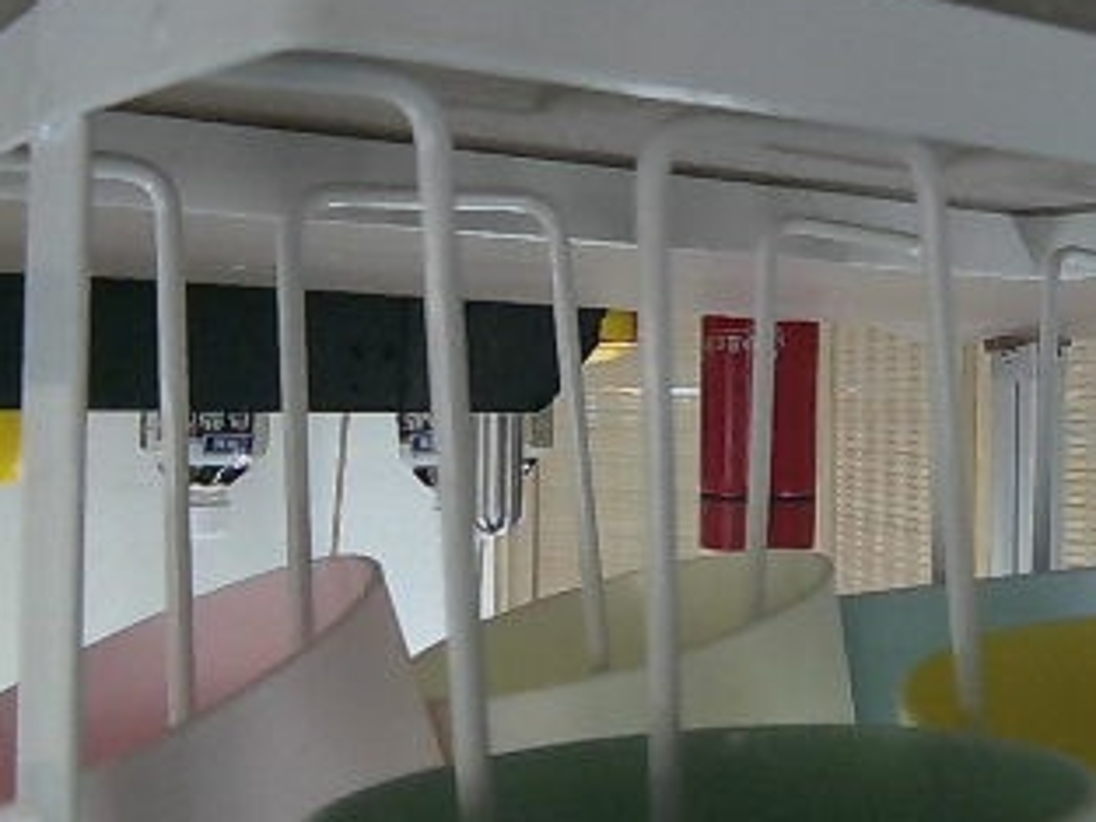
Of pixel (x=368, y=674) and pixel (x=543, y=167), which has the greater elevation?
Pixel (x=368, y=674).
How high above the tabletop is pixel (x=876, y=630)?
0.080 meters.
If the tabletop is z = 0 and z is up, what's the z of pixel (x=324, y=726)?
0.082 meters.
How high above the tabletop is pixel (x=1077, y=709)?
0.081 meters.
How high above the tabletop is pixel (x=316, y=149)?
0.000 meters.
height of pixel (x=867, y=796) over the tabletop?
0.083 meters.
